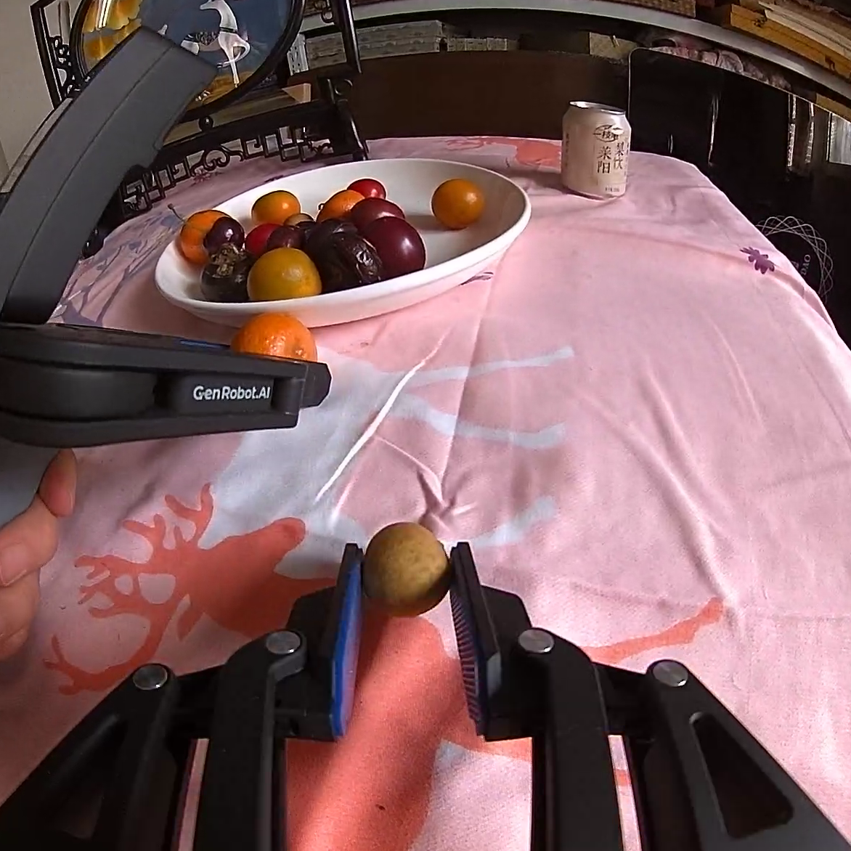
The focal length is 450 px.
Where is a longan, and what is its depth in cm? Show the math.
Pixel: (406, 566)
Edge pixels: (406, 522), (406, 616)
Apparent size = 616 − 522 = 94 px
Physical size ≈ 2.5 cm
Distance = focal length × physical size ÷ apparent size = 450 × 2.5 ÷ 94 = 12.0 cm
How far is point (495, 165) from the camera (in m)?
0.418
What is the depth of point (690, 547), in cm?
12.9
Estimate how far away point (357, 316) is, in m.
0.211
